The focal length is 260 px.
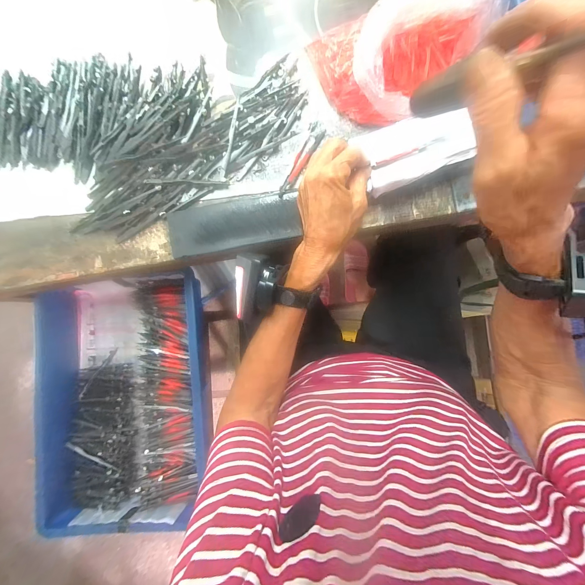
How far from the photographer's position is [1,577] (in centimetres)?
87.8

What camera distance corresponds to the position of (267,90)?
32.9 cm

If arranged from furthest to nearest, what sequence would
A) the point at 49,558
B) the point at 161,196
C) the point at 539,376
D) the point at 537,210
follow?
the point at 49,558 > the point at 161,196 > the point at 539,376 > the point at 537,210

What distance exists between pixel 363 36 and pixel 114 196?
0.341m

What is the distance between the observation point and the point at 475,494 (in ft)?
0.654

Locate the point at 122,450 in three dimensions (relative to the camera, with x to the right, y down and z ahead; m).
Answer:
(-0.306, 0.285, 0.462)

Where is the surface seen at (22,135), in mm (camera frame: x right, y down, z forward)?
(-364, -211, 346)

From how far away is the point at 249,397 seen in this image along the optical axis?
27.4cm

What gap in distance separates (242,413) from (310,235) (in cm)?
19.8

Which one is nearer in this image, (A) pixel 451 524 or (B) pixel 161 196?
(A) pixel 451 524

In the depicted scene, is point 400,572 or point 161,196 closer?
point 400,572

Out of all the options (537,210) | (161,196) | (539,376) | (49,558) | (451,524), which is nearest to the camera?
(537,210)

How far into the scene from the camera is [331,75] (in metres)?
0.318

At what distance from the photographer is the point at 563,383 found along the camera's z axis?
0.763 ft

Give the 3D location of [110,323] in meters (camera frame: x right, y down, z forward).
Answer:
(-0.357, 0.062, 0.504)

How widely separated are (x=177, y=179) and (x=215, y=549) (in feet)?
1.214

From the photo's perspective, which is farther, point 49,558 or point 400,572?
point 49,558

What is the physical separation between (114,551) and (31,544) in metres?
0.274

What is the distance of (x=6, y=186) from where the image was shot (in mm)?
348

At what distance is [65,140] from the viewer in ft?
1.108

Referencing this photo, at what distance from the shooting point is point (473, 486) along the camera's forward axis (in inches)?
8.06

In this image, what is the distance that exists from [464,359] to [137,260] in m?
0.498

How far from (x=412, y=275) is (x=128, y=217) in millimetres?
439
